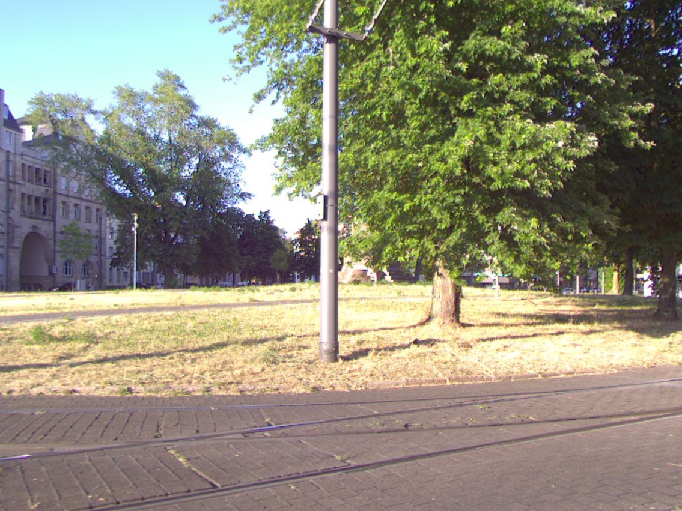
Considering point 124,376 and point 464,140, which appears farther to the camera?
point 464,140

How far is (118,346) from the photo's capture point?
1005cm

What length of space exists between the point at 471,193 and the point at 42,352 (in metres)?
8.46

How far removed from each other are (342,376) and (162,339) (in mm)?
4135

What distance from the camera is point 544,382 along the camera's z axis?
29.1ft

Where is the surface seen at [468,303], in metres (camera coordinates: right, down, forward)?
(4.67, 1.72, 22.41)

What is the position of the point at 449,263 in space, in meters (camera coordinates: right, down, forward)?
(2.04, 0.15, 11.67)

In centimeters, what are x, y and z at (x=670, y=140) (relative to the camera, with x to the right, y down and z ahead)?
(953, -319, 1848)

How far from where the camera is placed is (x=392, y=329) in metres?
12.7

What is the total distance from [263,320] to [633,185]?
1230cm

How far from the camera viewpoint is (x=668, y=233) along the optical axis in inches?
724

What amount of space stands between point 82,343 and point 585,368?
28.8 ft

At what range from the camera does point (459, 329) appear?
13.1 metres

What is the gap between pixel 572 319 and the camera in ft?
57.3

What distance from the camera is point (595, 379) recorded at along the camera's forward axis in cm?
928

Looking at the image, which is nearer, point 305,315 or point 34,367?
point 34,367

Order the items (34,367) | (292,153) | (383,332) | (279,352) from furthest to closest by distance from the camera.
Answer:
(292,153) → (383,332) → (279,352) → (34,367)

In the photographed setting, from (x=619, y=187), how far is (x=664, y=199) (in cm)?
182

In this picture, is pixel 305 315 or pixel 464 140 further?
pixel 305 315

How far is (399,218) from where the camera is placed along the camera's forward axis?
44.8 feet

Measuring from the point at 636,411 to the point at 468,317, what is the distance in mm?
9754

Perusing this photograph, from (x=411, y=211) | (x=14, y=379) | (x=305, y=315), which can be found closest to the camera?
(x=14, y=379)

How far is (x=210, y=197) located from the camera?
2395 inches
